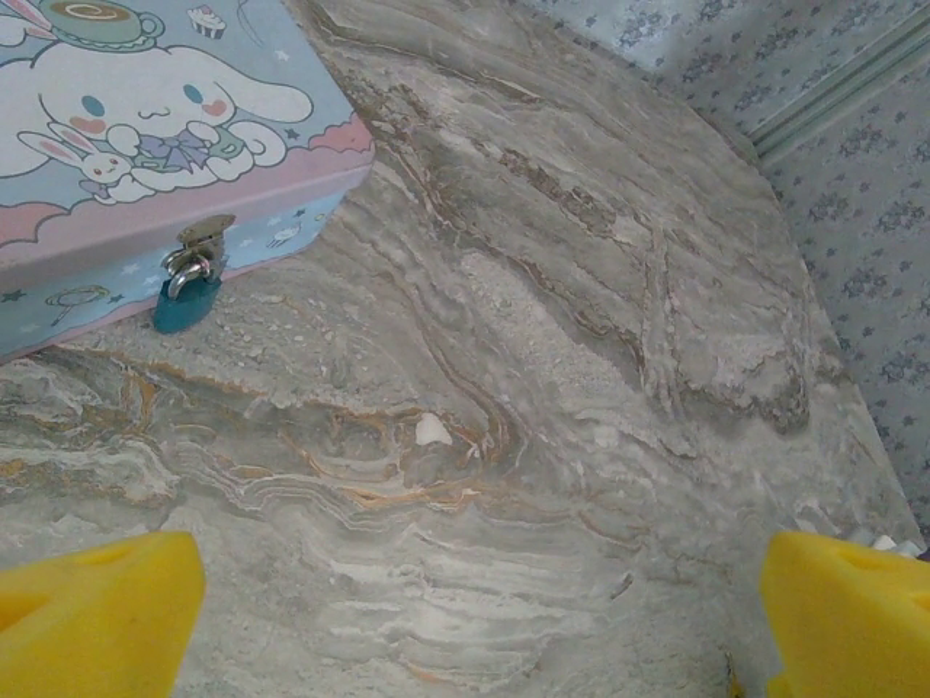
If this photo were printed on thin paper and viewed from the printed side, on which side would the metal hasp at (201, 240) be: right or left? left
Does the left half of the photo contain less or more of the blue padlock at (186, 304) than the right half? more
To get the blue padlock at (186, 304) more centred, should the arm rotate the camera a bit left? yes
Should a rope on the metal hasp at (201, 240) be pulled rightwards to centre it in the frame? yes
